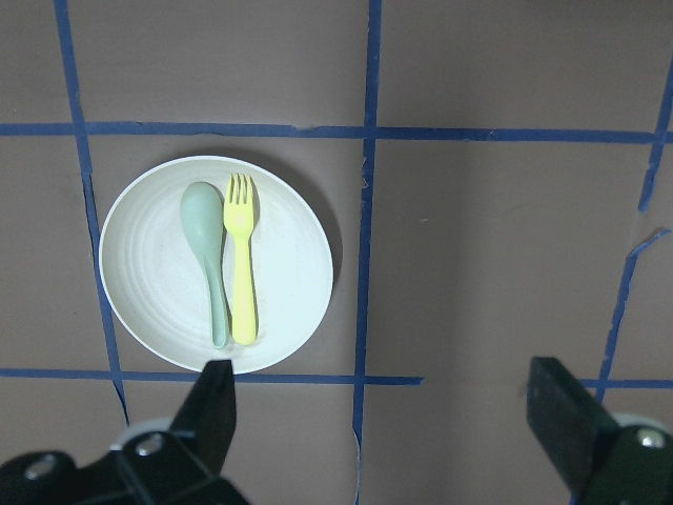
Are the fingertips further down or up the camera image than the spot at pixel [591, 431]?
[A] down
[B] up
[B] up
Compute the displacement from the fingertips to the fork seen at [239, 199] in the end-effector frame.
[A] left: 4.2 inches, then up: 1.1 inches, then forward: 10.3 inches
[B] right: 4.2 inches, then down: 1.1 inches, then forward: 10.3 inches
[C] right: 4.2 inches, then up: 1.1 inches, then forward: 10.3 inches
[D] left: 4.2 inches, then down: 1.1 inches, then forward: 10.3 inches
[A] left: 4.2 inches, then up: 1.1 inches, then forward: 10.3 inches
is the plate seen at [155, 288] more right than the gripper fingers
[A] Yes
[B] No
[B] No
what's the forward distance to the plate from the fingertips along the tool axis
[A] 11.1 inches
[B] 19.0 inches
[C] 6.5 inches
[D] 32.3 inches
[A] 11.1 inches
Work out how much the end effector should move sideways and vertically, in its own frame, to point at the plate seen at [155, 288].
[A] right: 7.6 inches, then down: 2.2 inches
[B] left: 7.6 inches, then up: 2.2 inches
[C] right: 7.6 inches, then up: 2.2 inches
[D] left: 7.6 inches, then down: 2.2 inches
[D] left: 7.6 inches, then down: 2.2 inches
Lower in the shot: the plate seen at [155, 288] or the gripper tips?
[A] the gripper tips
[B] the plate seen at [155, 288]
[A] the gripper tips
